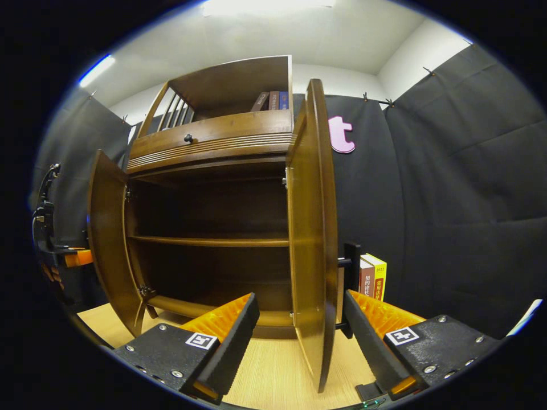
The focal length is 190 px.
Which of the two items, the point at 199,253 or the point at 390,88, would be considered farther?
the point at 390,88

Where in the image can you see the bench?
(274, 370)

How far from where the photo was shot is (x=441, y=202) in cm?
63.0

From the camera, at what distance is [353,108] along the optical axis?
3.309 feet

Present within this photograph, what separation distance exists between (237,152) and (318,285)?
16.02 inches

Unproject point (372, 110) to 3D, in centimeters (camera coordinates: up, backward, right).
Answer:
(77.0, -98.6, 66.6)

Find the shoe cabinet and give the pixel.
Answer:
(211, 188)

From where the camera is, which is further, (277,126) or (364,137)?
(364,137)

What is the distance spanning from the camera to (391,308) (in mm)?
86

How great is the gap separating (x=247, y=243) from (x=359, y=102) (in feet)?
4.25

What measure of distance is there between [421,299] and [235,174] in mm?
1221

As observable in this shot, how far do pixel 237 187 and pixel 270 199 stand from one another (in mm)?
173

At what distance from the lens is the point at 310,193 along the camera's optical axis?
17.5cm

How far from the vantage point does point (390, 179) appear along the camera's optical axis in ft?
3.01

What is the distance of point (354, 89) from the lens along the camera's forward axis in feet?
4.75

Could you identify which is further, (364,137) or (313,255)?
(364,137)

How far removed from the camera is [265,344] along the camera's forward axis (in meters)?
0.42

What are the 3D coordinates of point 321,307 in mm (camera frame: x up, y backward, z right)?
(-105, -136, 40)

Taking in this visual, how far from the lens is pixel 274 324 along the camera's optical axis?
1.456 ft
